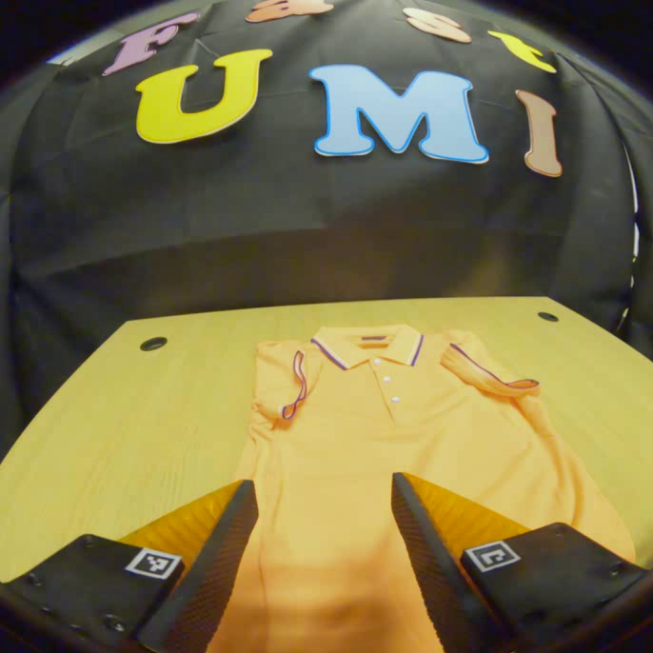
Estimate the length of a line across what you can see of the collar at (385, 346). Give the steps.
Real span: about 16.3 cm
Edge pixels: (320, 348), (421, 345)
Apparent span = sqrt((421 - 320)^2 + (348 - 345)^2) = 101 px
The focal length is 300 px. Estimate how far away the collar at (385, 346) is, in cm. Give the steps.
Depth = focal length * real span / apparent span = 300 * 16.3 / 101 = 48.4 cm
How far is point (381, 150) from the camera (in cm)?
50.6
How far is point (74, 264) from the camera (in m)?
0.576
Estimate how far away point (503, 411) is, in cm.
31.7
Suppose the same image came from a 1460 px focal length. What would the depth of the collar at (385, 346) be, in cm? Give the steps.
Depth = focal length * real span / apparent span = 1460 * 16.3 / 101 = 235.6 cm
